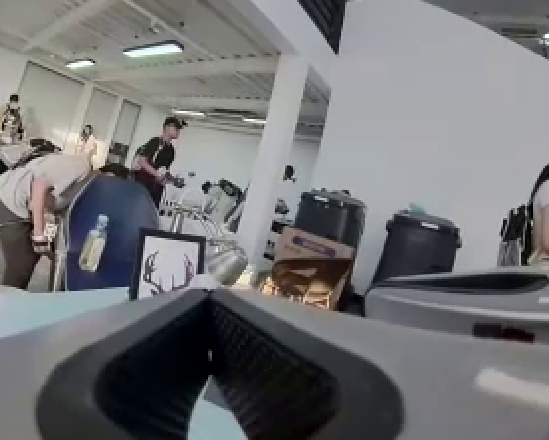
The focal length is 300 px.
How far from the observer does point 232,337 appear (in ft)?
0.342

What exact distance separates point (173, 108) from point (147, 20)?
7.332 ft

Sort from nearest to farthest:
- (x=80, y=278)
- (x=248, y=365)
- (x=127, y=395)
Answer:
(x=127, y=395)
(x=248, y=365)
(x=80, y=278)

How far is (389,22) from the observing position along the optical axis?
297.7 centimetres

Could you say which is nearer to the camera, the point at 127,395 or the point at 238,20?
the point at 127,395

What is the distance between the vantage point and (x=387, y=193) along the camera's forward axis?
121.72 inches

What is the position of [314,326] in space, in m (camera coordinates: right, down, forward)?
(0.012, 0.031, 0.092)

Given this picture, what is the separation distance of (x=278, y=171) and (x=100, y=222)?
6.285 feet

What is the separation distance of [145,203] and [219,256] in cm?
103.1

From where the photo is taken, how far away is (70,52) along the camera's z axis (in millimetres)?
3570

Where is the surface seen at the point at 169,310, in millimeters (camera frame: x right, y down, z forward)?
(-34, 31, 97)

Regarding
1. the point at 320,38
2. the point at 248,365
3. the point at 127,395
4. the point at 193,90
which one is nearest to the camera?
the point at 127,395

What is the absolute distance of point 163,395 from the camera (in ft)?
0.283

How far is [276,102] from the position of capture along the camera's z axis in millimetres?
2716

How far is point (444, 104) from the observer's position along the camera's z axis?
9.247ft

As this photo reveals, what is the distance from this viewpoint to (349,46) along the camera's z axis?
10.470ft

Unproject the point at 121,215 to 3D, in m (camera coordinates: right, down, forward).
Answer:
(-0.664, 0.001, 1.218)

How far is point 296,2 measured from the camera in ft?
7.540

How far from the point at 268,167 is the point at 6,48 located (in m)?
4.582

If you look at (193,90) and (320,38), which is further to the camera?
(193,90)

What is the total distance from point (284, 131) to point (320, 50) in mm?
1067

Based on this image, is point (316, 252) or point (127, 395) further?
point (316, 252)

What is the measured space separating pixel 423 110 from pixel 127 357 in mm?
3443
